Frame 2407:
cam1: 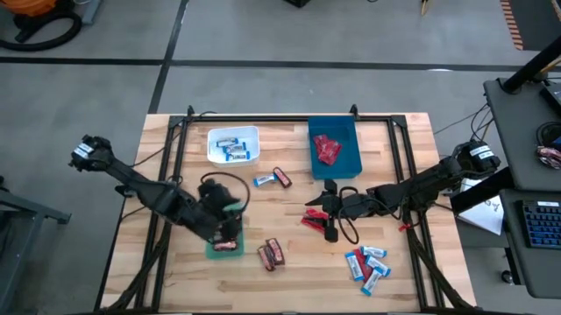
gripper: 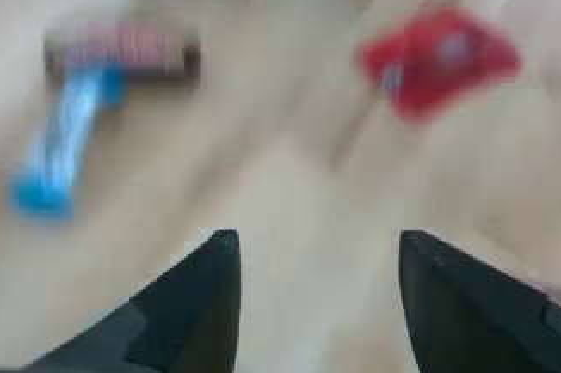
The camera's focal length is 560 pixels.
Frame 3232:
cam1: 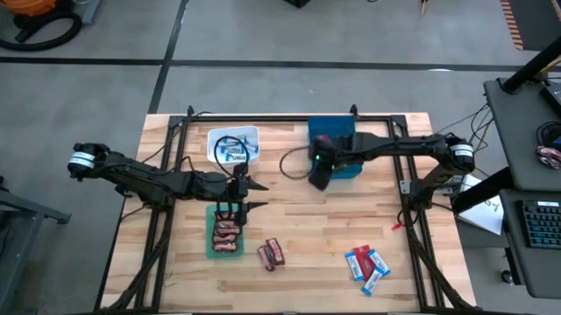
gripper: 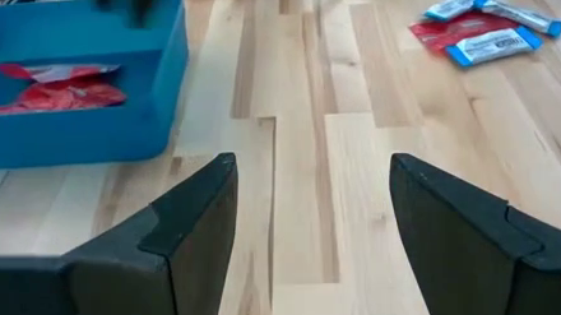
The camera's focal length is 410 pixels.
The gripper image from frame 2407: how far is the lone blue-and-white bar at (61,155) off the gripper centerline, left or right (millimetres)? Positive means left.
+123
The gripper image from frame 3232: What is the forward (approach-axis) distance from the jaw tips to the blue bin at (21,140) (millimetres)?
196
